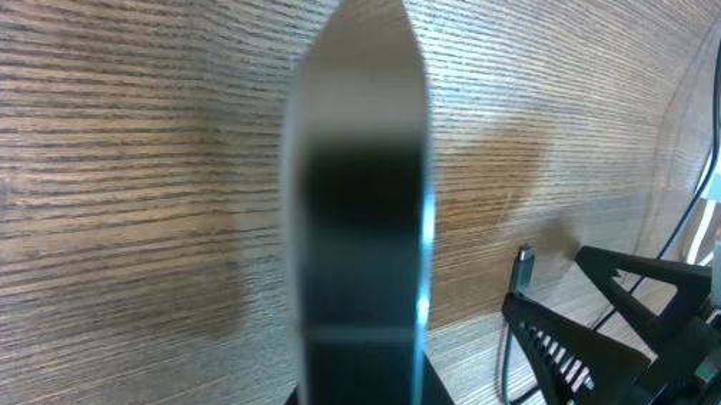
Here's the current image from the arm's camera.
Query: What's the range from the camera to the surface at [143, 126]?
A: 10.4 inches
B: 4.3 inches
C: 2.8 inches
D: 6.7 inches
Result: B
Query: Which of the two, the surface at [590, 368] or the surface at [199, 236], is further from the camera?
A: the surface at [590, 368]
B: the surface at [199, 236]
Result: A
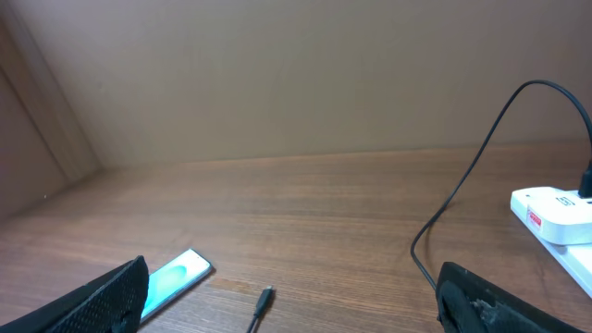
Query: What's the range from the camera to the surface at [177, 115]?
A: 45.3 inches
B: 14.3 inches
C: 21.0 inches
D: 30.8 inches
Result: D
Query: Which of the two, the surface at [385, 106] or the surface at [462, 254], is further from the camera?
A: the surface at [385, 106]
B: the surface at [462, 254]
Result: A
